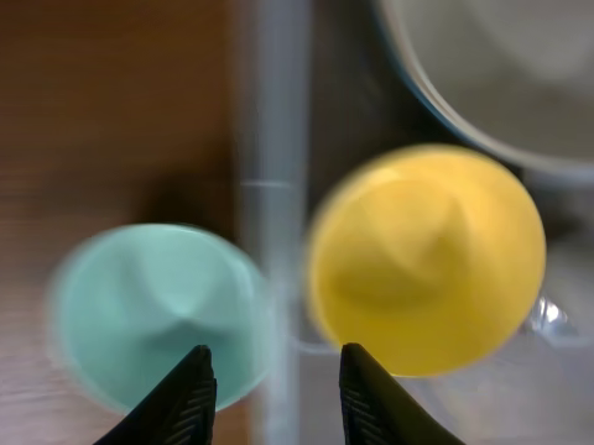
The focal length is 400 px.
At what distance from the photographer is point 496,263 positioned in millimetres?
237

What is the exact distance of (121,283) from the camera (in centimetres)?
25.7

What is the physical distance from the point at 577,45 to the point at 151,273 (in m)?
0.285

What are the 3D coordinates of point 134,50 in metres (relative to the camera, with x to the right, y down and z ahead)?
(-0.094, -0.100, 0.228)

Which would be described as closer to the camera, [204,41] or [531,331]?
[204,41]

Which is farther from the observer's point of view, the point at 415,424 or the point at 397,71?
the point at 397,71

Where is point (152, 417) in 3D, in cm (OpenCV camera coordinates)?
(-2.2, 3.0, 6.1)

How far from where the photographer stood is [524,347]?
0.970ft

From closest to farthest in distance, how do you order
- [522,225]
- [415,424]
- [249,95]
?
1. [415,424]
2. [522,225]
3. [249,95]

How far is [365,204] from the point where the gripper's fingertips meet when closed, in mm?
170

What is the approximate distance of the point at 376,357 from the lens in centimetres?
22.5

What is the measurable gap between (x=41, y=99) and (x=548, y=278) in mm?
343

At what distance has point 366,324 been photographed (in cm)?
24.8

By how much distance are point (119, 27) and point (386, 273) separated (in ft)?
0.717

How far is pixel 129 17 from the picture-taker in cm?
22.3

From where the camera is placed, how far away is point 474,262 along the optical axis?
251 mm

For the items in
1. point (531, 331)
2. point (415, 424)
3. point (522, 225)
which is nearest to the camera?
point (415, 424)

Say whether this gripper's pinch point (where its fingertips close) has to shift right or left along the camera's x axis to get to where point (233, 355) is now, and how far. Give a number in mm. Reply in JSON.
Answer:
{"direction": "left", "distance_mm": 37}

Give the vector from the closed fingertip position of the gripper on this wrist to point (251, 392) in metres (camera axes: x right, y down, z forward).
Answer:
(-0.028, 0.088, 0.192)

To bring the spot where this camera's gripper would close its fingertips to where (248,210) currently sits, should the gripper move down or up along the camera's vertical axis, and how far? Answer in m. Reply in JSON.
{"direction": "up", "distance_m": 0.041}

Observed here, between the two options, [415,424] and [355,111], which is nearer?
[415,424]

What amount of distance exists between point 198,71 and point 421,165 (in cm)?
14.0

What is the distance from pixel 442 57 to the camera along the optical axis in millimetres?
236

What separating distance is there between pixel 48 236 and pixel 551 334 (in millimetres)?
352

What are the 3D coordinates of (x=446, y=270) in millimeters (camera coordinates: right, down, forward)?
(96, 31, 262)

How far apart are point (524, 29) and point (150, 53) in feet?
0.703

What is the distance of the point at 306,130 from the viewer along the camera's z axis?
246mm
